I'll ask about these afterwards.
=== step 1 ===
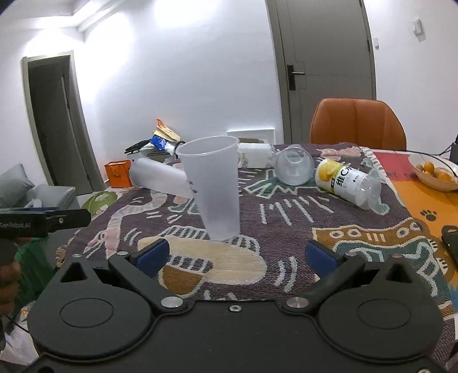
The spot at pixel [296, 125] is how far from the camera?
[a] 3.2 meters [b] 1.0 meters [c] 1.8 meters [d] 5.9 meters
c

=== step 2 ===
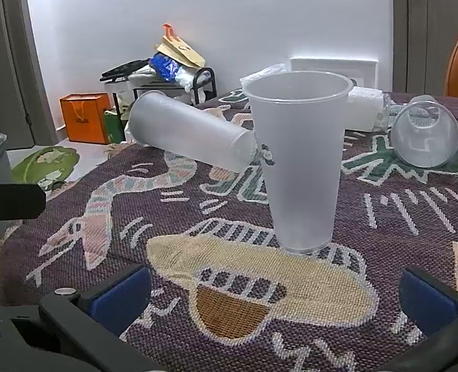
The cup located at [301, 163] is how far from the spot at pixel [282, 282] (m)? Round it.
0.1 meters

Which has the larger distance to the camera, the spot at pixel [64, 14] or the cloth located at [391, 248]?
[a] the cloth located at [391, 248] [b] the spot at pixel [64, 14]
b

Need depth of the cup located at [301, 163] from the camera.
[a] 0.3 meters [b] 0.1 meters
a

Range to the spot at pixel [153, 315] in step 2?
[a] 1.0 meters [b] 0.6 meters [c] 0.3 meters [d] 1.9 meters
c

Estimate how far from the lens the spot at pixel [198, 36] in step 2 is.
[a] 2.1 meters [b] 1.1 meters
a

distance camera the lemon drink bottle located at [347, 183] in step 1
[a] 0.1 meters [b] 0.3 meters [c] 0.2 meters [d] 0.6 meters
b

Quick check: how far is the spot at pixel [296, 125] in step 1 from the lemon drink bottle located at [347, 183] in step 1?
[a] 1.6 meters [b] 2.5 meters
a

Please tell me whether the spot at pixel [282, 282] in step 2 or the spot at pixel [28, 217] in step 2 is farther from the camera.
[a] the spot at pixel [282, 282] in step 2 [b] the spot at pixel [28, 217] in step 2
a

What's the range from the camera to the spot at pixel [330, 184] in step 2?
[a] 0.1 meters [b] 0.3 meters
b

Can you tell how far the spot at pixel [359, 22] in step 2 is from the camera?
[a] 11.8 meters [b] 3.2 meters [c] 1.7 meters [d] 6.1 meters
c

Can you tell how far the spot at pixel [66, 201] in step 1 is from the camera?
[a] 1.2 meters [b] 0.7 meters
a

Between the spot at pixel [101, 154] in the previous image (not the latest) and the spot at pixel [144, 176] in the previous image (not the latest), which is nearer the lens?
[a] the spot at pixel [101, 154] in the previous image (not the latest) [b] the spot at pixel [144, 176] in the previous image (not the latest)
b

